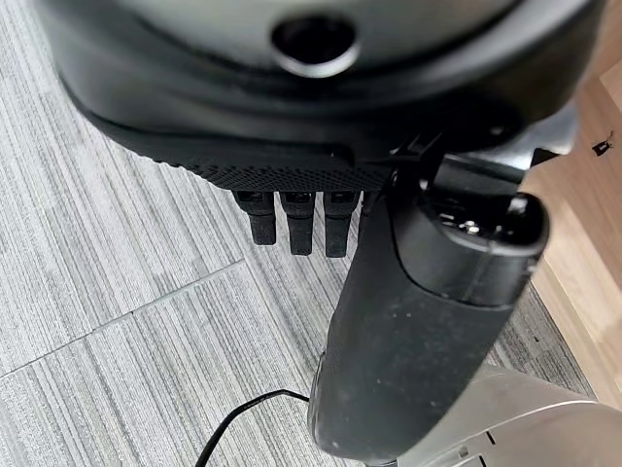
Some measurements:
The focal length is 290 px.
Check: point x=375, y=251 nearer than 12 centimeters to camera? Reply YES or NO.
YES.

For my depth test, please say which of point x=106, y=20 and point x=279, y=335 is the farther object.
point x=279, y=335

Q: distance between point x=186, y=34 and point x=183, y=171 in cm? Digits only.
62.7

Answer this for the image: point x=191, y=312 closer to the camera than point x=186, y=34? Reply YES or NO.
NO.

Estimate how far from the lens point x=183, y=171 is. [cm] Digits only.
59.7

